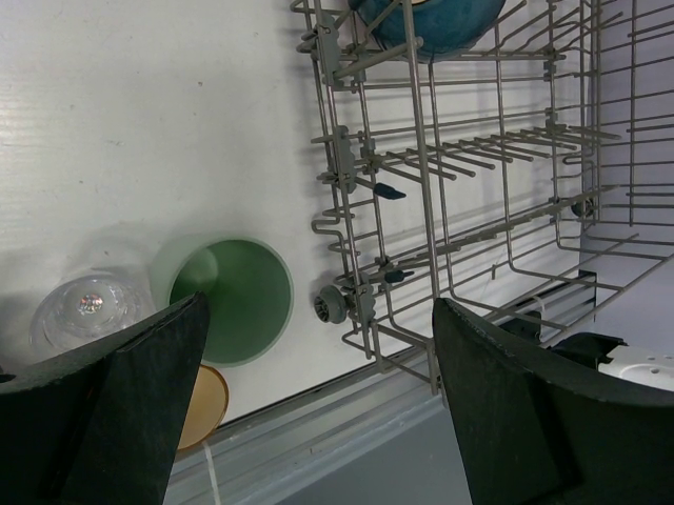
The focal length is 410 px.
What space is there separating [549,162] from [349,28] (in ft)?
1.20

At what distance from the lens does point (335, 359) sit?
0.42 metres

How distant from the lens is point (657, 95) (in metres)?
0.52

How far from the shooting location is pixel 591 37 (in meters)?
0.55

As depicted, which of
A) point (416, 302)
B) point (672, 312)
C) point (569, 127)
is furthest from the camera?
point (672, 312)

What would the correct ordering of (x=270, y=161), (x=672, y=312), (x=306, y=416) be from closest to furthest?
(x=270, y=161) → (x=306, y=416) → (x=672, y=312)

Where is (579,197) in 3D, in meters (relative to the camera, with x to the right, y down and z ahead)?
(0.338, -0.080, 0.566)

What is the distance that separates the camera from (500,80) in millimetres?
475

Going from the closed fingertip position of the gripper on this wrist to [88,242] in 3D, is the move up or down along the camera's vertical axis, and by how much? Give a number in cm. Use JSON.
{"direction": "up", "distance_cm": 2.6}

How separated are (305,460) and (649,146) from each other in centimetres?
58.9

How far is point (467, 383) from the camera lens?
0.11 meters

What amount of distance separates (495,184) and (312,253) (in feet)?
0.91

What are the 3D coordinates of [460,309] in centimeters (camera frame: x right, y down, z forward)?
(3.9, 1.7, 12.8)

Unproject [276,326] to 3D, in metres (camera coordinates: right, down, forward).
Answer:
(-0.037, 0.045, 0.260)

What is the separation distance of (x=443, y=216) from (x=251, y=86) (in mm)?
254

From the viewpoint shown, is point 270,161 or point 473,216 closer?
point 270,161

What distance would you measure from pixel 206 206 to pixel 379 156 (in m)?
0.17

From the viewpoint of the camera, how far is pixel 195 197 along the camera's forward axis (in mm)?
320

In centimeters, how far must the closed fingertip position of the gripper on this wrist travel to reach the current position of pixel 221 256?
19.3

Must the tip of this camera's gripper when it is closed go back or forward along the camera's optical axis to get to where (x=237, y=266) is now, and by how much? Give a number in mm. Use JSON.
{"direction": "forward", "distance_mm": 156}

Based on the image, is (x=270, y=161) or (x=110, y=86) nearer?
(x=110, y=86)

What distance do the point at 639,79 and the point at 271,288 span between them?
58.1cm

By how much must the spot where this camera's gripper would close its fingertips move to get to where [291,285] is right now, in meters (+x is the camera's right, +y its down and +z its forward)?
(-0.022, 0.001, 0.109)

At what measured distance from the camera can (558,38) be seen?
1.616ft

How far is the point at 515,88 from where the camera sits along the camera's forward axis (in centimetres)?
50.1

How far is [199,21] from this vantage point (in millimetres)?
302

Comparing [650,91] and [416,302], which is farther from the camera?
[650,91]
